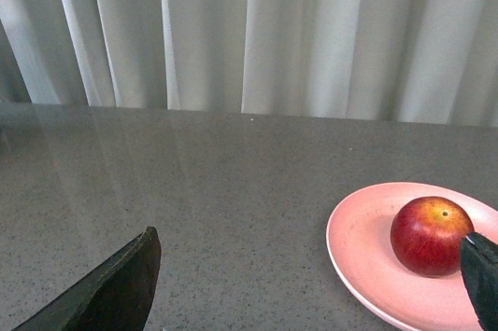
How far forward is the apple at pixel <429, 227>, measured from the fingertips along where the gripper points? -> Something like 20.1 centimetres.
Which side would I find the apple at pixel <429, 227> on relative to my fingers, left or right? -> The apple at pixel <429, 227>? right.
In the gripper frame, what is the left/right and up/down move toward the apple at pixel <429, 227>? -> Shift 14.2 centimetres right and 16.0 centimetres down.
